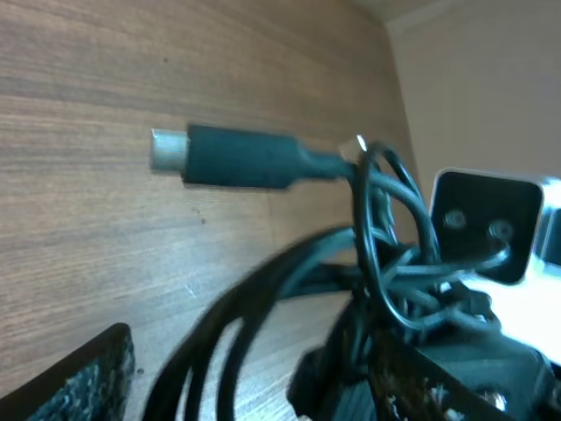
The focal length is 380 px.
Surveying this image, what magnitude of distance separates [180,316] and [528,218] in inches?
9.93

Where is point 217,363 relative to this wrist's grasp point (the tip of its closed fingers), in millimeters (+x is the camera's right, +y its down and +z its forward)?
(-48, 99, 233)

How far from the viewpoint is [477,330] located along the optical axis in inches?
5.24

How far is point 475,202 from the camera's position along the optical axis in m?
0.16

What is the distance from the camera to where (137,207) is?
29.2 centimetres

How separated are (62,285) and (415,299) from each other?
0.22 m

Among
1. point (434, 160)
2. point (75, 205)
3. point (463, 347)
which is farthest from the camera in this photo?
point (434, 160)

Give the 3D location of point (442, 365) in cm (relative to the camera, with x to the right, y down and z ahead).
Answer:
(4.8, 4.7, 11.6)

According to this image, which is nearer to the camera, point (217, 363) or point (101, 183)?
point (101, 183)

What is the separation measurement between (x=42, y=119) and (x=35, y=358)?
0.16m

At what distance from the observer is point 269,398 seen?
1.215 feet

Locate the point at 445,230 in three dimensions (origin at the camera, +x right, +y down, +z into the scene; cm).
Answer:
(7.0, 0.9, 16.6)

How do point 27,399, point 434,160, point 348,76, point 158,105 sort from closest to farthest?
1. point 27,399
2. point 158,105
3. point 348,76
4. point 434,160

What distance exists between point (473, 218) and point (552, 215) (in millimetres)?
26

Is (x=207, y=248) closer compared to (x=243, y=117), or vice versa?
(x=207, y=248)

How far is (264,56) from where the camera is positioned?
449 mm

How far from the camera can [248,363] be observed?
35.5 centimetres

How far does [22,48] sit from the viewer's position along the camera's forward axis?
24.4cm

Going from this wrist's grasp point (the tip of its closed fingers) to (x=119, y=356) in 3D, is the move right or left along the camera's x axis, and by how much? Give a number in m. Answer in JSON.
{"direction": "left", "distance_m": 0.030}

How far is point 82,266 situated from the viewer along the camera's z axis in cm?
25.3

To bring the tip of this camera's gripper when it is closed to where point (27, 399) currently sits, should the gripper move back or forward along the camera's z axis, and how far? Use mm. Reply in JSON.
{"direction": "back", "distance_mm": 39}

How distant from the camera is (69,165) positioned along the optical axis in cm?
25.7

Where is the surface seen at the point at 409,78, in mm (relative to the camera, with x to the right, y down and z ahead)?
(257, -263, 773)

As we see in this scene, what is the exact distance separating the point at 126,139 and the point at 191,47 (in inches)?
5.02

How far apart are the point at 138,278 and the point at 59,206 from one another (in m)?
0.08

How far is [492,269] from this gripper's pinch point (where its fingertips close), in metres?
0.11
